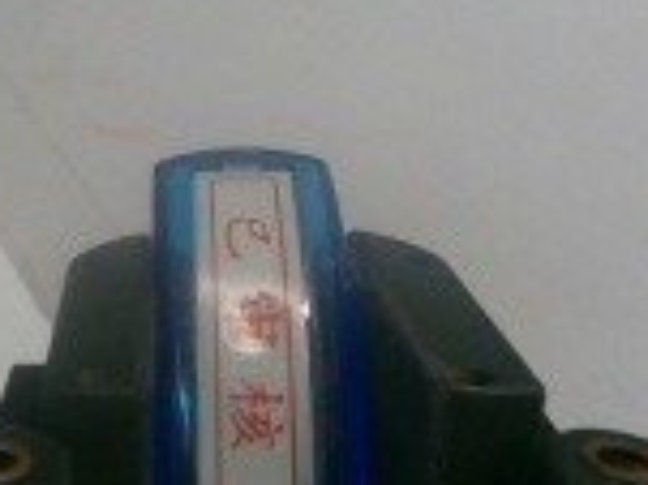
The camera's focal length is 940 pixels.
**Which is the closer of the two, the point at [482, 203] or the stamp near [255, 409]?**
the stamp near [255, 409]

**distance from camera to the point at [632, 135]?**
13.2 inches

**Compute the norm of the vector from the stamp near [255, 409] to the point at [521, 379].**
0.9 inches

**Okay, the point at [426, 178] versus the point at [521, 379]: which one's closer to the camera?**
the point at [521, 379]

